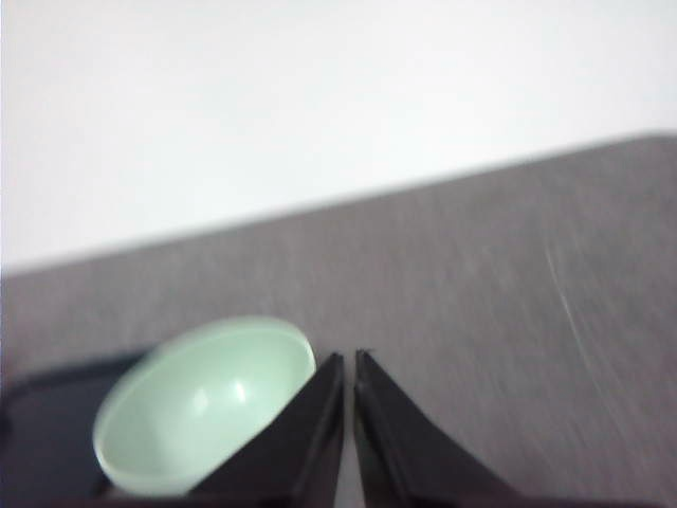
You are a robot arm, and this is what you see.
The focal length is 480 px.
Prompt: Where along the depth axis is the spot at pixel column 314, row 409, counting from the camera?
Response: 9.2 centimeters, roughly.

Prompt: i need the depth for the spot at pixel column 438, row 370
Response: Approximately 35.0 centimeters.

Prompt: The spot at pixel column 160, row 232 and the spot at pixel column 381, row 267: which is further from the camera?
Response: That would be the spot at pixel column 160, row 232.

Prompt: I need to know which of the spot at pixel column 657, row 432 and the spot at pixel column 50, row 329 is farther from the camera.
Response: The spot at pixel column 50, row 329, it's more distant.

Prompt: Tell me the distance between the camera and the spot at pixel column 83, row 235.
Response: Close to 76.8 centimeters.

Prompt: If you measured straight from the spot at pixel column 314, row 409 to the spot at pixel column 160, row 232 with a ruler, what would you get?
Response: Looks like 73.8 centimeters.

